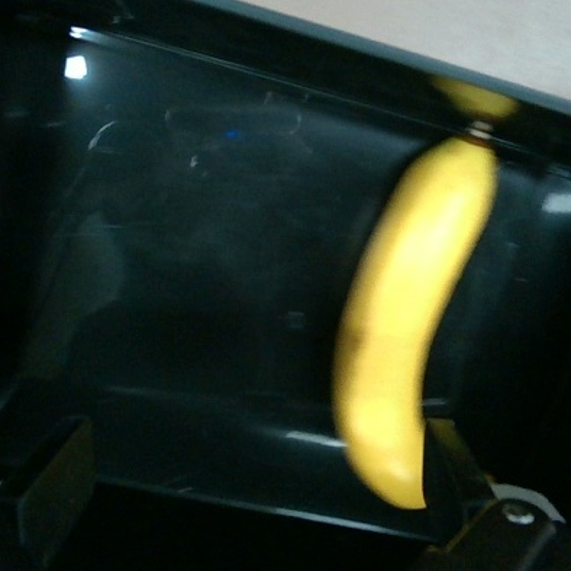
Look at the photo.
Figure out the distance from the fingertips to the box @ x=189, y=248.
Answer:
approx. 123 millimetres
Determine the axial distance between the fingertips and the banana @ x=410, y=318.
Answer:
approx. 78 millimetres
Which way must you shift to be aligned with the banana @ x=410, y=318: left or right?
Answer:
right
The banana @ x=410, y=318: does the gripper go up or down in its camera picture to point straight at it?
Answer:
up
